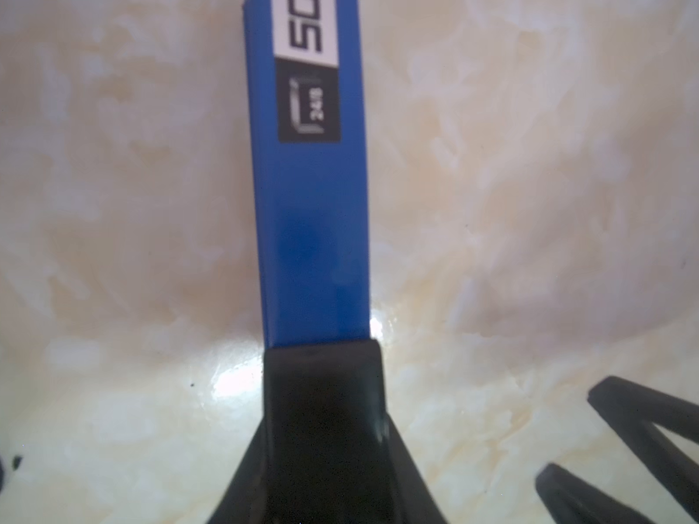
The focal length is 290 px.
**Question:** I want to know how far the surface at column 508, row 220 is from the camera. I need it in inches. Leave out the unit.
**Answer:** 5.3

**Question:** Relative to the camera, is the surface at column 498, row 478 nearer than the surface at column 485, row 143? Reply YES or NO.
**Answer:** NO

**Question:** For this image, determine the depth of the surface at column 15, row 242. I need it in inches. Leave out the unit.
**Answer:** 3.3

